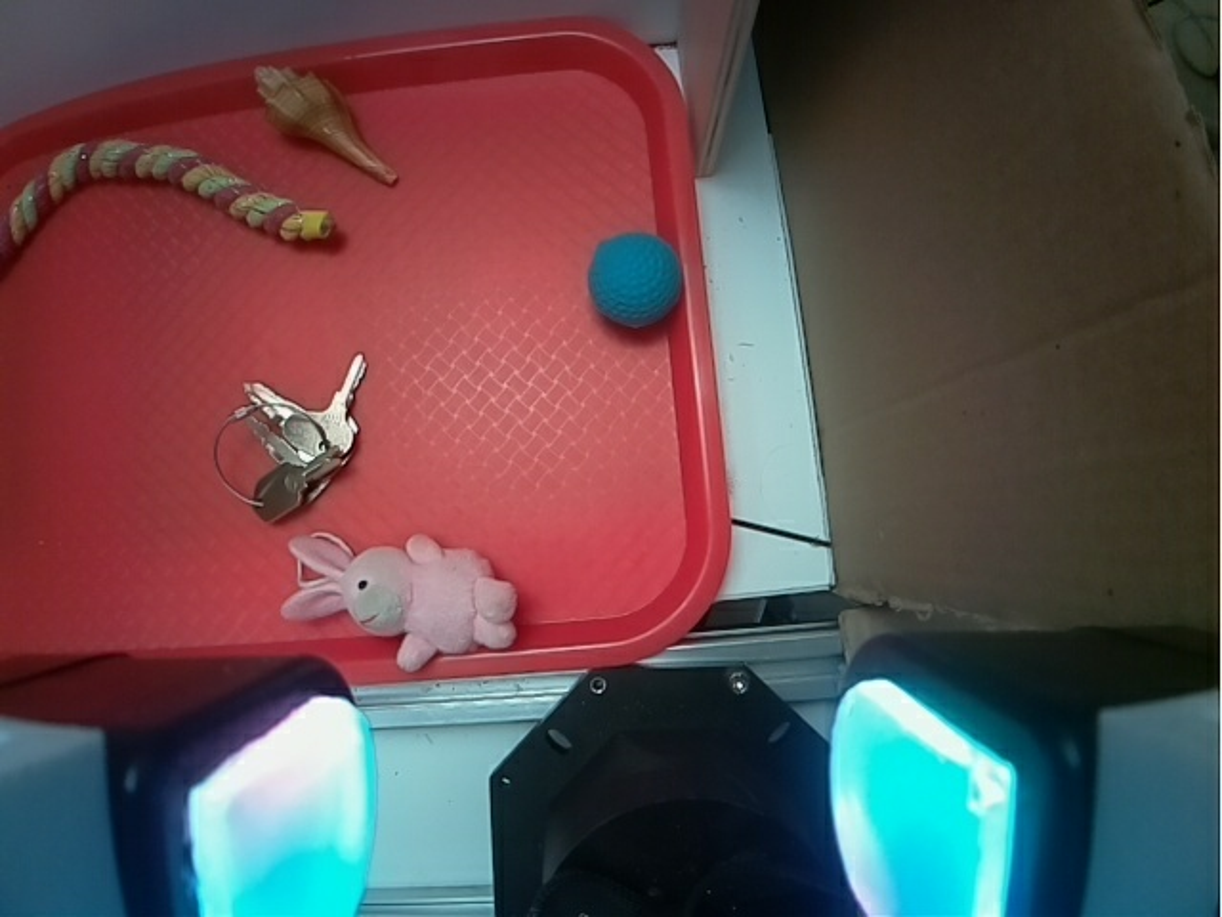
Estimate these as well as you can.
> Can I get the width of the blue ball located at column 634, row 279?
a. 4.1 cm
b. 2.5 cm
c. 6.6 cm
a. 4.1 cm
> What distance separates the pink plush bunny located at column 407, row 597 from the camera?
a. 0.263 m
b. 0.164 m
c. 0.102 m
a. 0.263 m
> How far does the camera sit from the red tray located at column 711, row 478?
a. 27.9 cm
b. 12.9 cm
a. 27.9 cm
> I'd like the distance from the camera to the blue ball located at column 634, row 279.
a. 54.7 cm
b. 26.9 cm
b. 26.9 cm
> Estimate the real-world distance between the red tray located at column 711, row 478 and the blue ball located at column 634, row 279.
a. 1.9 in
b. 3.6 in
b. 3.6 in
